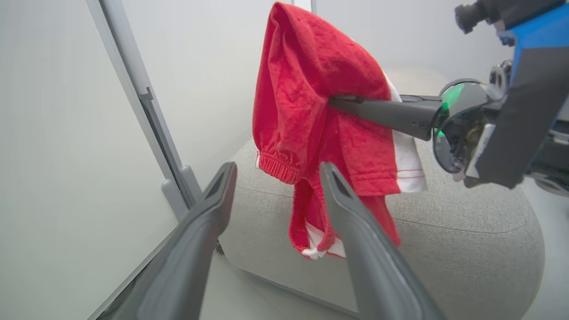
Q: Find the distance between the point at column 251, row 154 and the camera. I need it in cm. Roughly is fine. Write numbers in words.
A: forty-nine centimetres
Q: I'd like to know which is nearer the camera: the point at column 60, row 127 or the point at column 244, row 115.
A: the point at column 60, row 127
Q: Say the depth of the point at column 449, row 225. I need it in cm. Roughly is fine. Write numbers in words.
A: twenty-eight centimetres
Q: how far between the point at column 449, row 225 and the point at column 134, row 50
I need it in cm. Roughly is fine. Write numbers in words.
A: seventy-three centimetres
Q: Please compute the straight-line distance between the point at column 60, row 127 and the point at column 244, row 115. I need it in cm. Roughly is fine. Write numbers in words.
A: sixty-five centimetres
